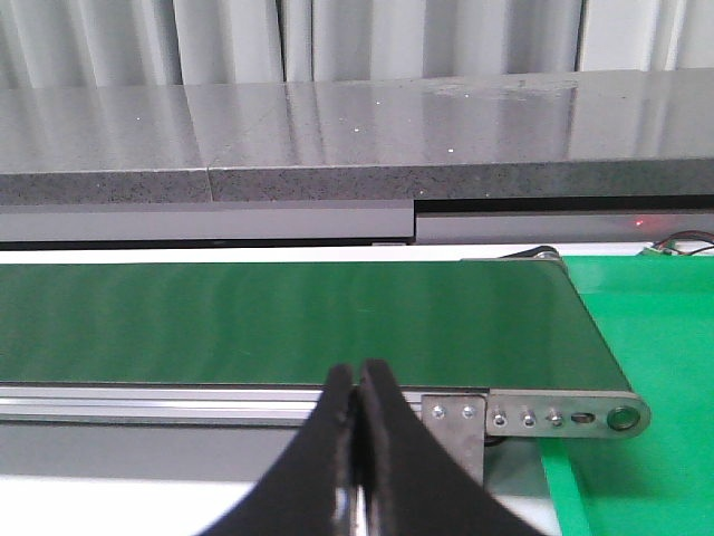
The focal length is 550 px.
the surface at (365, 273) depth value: 41 cm.
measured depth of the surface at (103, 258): 62 cm.
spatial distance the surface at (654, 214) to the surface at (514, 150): 16 cm.
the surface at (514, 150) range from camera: 60 cm.
